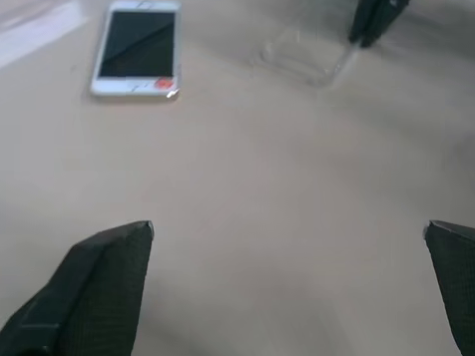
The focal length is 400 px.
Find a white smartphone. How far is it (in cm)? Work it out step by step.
Position in the image: (139, 54)
Edges: (101, 47), (178, 49)
Span in pixels = √((178 − 101)² + (49 − 47)²) = 77 px
True span ≈ 5.2 cm
Distance = focal length × true span ÷ span in pixels = 400 × 5.2 ÷ 77 = 27.0 cm
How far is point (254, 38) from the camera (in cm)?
29.8
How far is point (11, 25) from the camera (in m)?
0.279
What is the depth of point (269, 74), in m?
0.274
